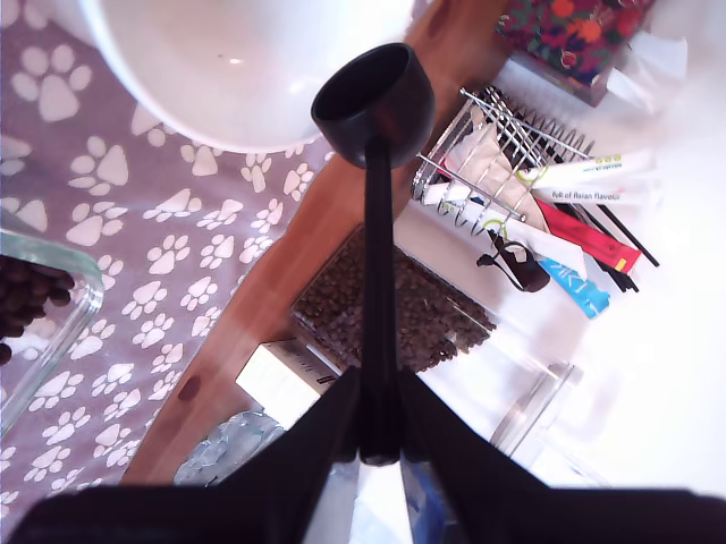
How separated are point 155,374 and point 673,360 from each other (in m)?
0.523

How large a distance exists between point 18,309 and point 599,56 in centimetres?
52.2

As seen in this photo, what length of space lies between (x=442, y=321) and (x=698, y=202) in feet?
0.990

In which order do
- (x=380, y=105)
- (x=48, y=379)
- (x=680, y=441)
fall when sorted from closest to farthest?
(x=380, y=105) → (x=48, y=379) → (x=680, y=441)

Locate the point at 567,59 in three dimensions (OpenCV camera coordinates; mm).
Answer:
(196, -215, 515)

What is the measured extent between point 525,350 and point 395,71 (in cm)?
47.7

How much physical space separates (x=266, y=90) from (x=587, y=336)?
1.634ft

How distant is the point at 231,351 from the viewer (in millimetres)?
514

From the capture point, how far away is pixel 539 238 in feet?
1.678

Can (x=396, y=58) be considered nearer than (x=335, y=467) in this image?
No

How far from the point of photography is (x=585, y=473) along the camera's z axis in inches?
23.43

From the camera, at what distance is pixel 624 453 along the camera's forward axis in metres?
0.581

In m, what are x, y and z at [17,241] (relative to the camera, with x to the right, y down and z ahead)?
(-0.118, -0.011, 0.173)

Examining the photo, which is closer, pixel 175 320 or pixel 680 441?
pixel 175 320

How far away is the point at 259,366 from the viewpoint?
558 mm

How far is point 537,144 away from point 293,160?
0.299 meters

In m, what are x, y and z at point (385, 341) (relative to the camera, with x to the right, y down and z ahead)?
(0.004, 0.016, 0.126)

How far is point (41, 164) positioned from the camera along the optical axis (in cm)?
22.3

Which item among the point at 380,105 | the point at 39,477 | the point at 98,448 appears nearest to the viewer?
the point at 380,105

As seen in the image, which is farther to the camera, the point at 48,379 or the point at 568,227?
the point at 568,227

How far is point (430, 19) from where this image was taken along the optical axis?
0.424 metres

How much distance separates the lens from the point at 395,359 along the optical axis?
0.409 ft

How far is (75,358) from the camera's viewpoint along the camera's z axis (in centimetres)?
32.7
